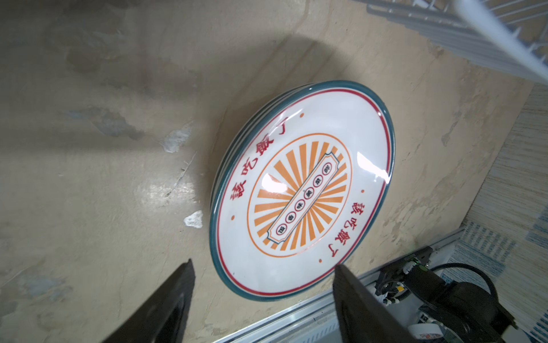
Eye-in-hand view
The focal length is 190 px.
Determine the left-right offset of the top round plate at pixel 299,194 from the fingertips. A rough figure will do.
0.04m right.
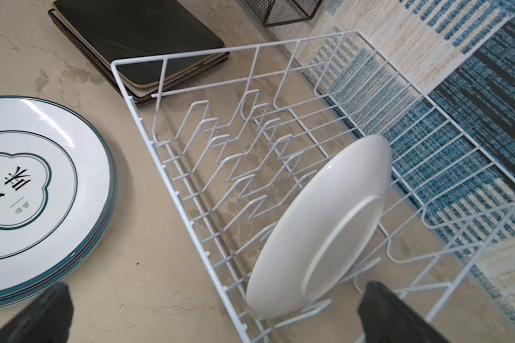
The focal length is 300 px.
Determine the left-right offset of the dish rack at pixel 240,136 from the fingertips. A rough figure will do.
0.04m right.
